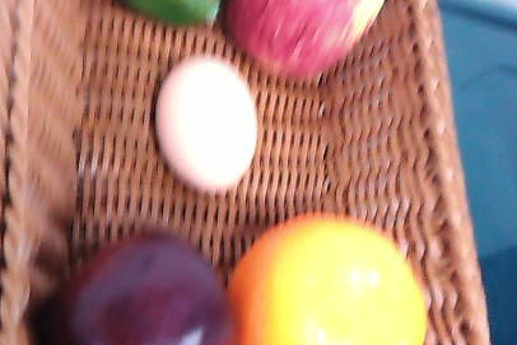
What's the pale egg at (208, 124)'s width?
4.4 cm.
Work out how far the red apple at (304, 7) is from the camera's viewpoint.
24.8 cm.
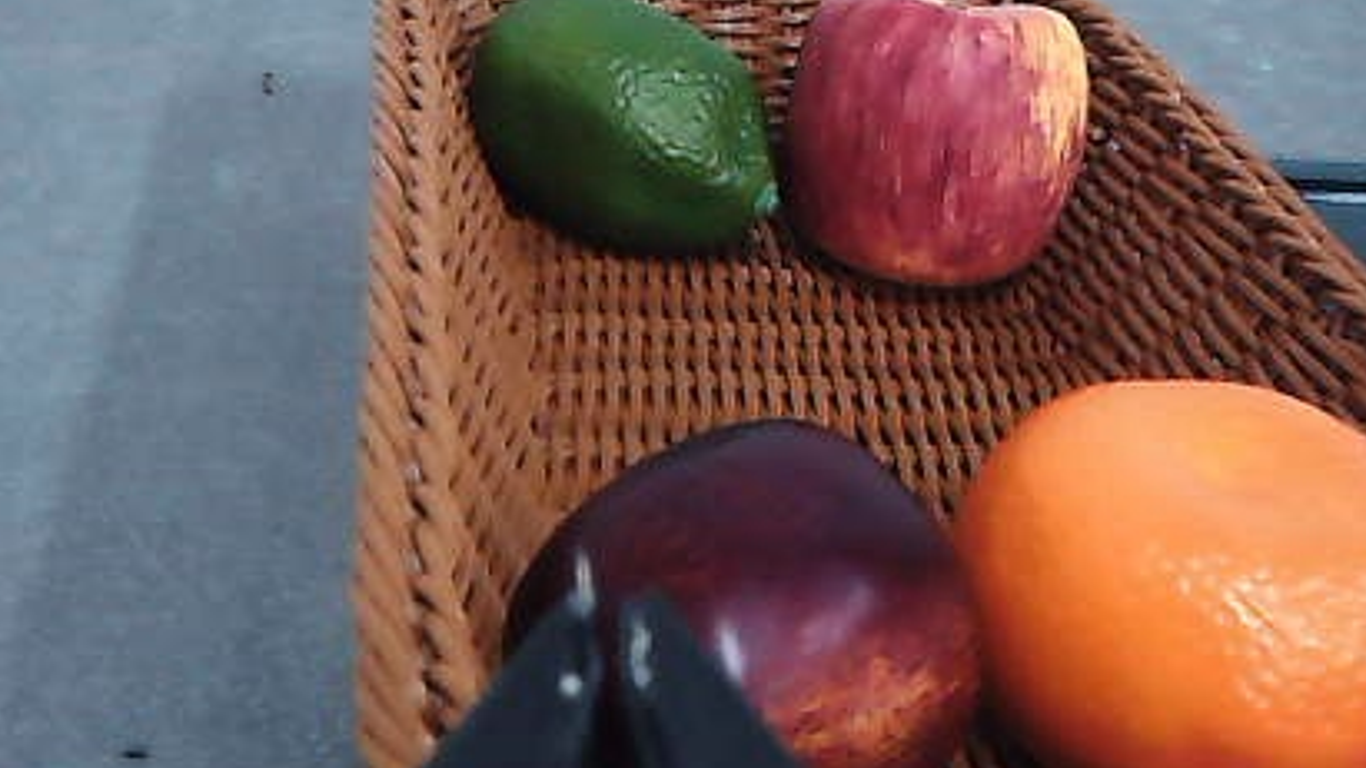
What's the red apple at (932, 128)'s width?
6.7 cm.
Work out how far the dark purple fruit at (786, 600) is from the camera's viewpoint.
20.0 cm.
